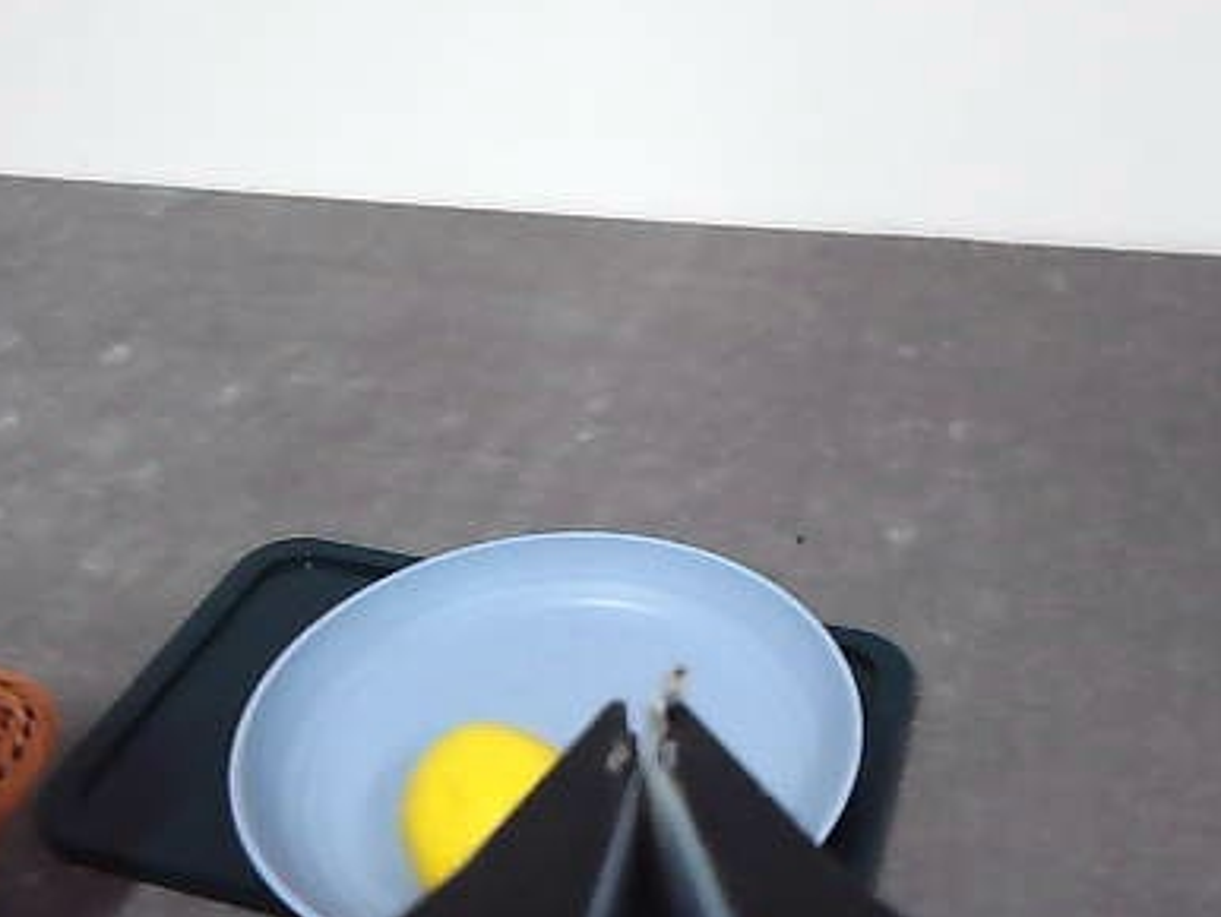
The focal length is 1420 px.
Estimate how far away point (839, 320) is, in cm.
72.8
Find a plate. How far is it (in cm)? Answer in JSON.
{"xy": [526, 633], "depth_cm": 51.8}
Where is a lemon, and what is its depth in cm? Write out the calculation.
Position in the image: (469, 782)
Edges: (409, 847), (517, 727)
Size in the image = √((517 - 409)² + (847 - 727)²) = 161 px
Physical size ≈ 4.4 cm
Distance from the camera = focal length × physical size / size in the image = 1420 × 4.4 / 161 = 38.8 cm
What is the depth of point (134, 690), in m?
0.510
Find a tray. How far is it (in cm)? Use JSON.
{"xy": [131, 801], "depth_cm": 47.4}
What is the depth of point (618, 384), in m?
0.686
